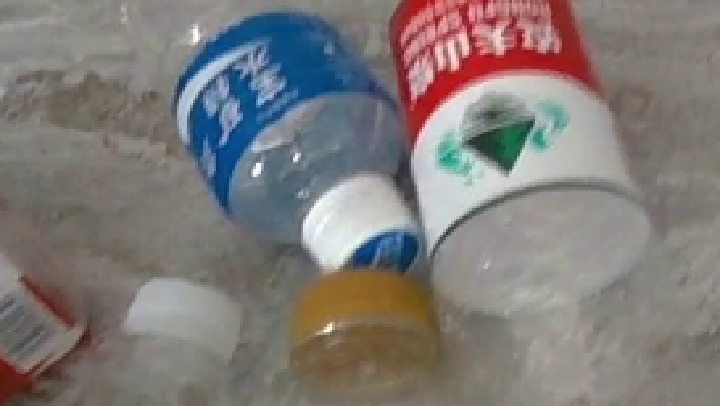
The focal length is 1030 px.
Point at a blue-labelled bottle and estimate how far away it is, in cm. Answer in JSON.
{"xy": [291, 133], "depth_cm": 30.6}
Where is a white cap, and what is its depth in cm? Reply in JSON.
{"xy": [180, 309], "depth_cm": 29.3}
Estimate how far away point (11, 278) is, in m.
0.30
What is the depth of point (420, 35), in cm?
31.7
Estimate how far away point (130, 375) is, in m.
0.28
